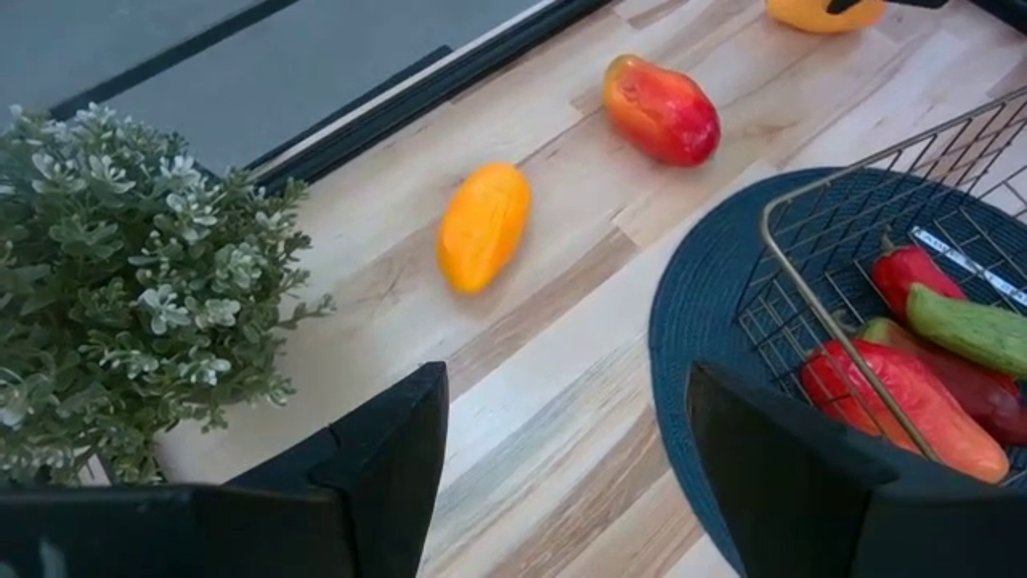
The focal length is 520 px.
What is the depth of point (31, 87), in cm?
159.7
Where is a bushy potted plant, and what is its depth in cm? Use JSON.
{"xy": [151, 272], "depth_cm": 22.6}
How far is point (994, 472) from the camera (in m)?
0.306
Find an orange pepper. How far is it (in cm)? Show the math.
Pixel: (490, 206)
Opposite edges: (448, 207), (517, 245)
Size in the image = √((517 − 448)² + (245 − 207)²) = 79 px
Real size ≈ 5.8 cm
Distance = focal length × real size ÷ size in the image = 520 × 5.8 ÷ 79 = 38.2 cm
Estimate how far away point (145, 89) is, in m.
1.598
